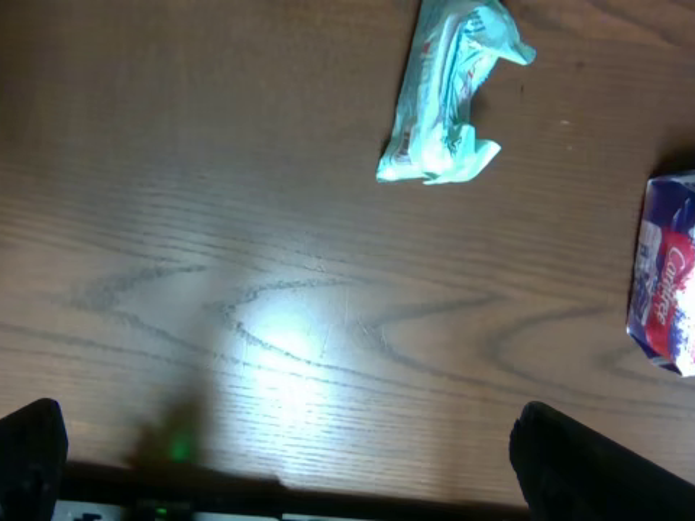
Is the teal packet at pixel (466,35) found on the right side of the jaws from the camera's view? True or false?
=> true
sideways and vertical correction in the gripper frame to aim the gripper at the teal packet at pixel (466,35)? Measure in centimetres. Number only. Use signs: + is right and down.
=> (9.6, -7.1)
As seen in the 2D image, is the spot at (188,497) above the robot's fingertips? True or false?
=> false
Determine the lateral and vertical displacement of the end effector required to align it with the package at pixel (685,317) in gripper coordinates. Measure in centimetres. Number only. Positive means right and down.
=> (25.6, 9.1)
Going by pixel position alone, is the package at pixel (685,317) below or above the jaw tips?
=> above
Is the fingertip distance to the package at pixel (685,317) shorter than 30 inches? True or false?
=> true
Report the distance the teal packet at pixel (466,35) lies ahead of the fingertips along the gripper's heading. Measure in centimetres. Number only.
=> 20.4
